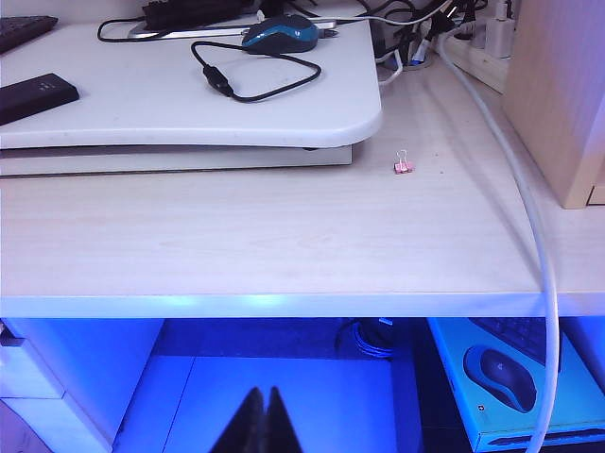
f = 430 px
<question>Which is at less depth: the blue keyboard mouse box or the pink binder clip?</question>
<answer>the pink binder clip</answer>
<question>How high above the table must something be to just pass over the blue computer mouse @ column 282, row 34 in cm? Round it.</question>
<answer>approx. 9 cm</answer>
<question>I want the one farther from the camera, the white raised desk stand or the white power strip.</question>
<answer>the white power strip</answer>
